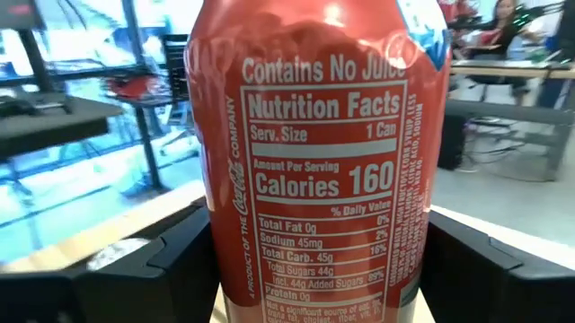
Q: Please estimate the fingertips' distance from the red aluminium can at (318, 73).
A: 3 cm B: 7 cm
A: B
